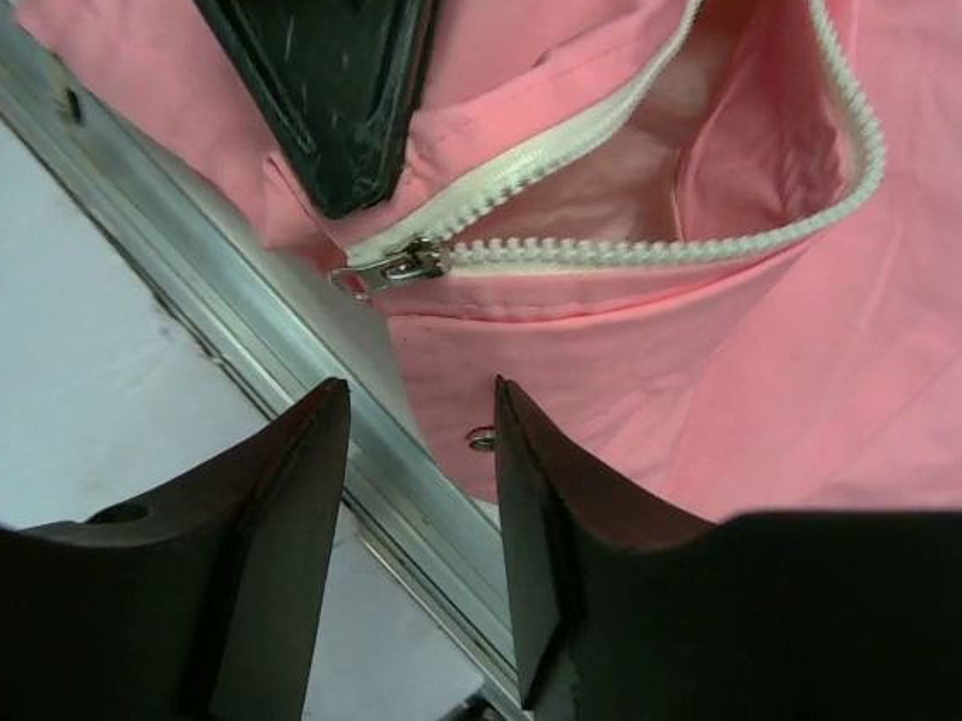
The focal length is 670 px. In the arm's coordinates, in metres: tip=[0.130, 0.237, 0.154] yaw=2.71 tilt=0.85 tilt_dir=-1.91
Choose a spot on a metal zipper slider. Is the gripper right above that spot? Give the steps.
Metal zipper slider: pixel (395, 263)
Spot straight below the gripper: (423, 391)
Gap right in the picture ≈ -0.002 m
Gap up in the picture ≈ 0.028 m
Picture right, in the arm's axes = (cos(yaw), sin(yaw)) = (cos(2.71), sin(2.71)) = (-0.908, 0.418)
Picture up, in the arm's axes = (-sin(yaw), cos(yaw)) = (-0.418, -0.908)
Move = gap right * picture right + gap up * picture up = -0.002 * (-0.908, 0.418) + 0.028 * (-0.418, -0.908) = (-0.010, -0.026) m
Goal = tip + move = (0.130, 0.237) + (-0.010, -0.026) = (0.120, 0.211) m
Distance to move = sqrt((-0.010)^2 + (-0.026)^2) = 0.028 m
Lined up (within 0.02 m)? 0.028 >= 0.02, so no
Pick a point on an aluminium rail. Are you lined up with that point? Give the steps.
Aluminium rail: pixel (226, 330)
Spot straight below the gripper: (423, 391)
Gap right in the picture ≈ -0.107 m
Gap up in the picture ≈ 0.005 m
Picture right, in the arm's axes = (cos(yaw), sin(yaw)) = (cos(2.71), sin(2.71)) = (-0.908, 0.418)
Picture up, in the arm's axes = (-sin(yaw), cos(yaw)) = (-0.418, -0.908)
Move = gap right * picture right + gap up * picture up = -0.107 * (-0.908, 0.418) + 0.005 * (-0.418, -0.908) = (0.095, -0.049) m
Goal = tip + move = (0.130, 0.237) + (0.095, -0.049) = (0.225, 0.188) m
Distance to move = sqrt(0.095^2 + (-0.049)^2) = 0.107 m
Lined up (within 0.02 m)? 0.107 >= 0.02, so no
